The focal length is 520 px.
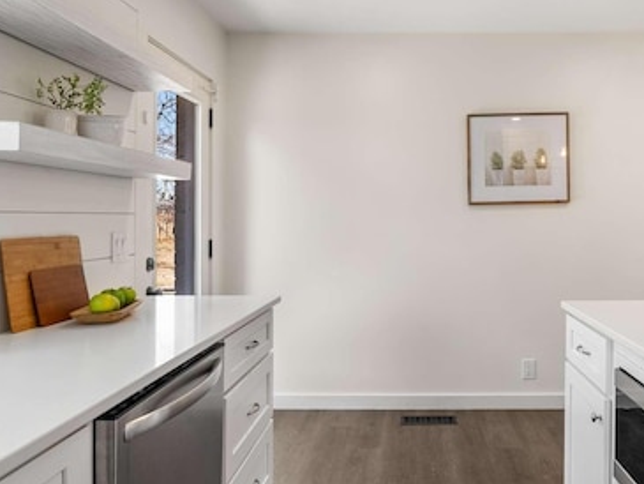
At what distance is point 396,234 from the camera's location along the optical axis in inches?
131

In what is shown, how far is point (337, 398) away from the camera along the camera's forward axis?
341 cm

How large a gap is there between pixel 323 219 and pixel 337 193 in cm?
20

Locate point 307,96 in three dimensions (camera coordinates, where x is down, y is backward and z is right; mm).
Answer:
(-951, -3414, -70)

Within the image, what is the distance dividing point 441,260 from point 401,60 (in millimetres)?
1328

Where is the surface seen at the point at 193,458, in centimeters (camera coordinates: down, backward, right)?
(57, -146, -32)

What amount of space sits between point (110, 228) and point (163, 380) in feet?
3.65

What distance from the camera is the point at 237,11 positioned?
3128 millimetres

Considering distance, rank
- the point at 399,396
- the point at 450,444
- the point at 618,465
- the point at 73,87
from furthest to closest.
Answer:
the point at 399,396, the point at 450,444, the point at 73,87, the point at 618,465

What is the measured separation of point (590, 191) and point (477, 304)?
1.05 metres

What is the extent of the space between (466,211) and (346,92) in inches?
43.3

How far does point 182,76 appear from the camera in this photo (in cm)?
228

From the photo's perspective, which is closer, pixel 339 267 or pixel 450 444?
pixel 450 444

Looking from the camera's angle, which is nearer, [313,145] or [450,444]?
[450,444]

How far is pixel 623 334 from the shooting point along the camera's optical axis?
1.36 metres

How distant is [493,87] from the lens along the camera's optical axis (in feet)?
10.5

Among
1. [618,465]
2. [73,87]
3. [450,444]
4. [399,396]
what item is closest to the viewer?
[618,465]

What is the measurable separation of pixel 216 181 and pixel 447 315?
1704 mm

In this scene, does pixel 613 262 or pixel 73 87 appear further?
pixel 613 262

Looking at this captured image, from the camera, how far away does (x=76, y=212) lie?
6.90ft

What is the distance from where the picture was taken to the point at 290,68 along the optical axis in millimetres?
3435

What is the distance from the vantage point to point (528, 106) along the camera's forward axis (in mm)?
3166

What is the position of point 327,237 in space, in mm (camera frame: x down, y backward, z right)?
(-31, -3409, 56)
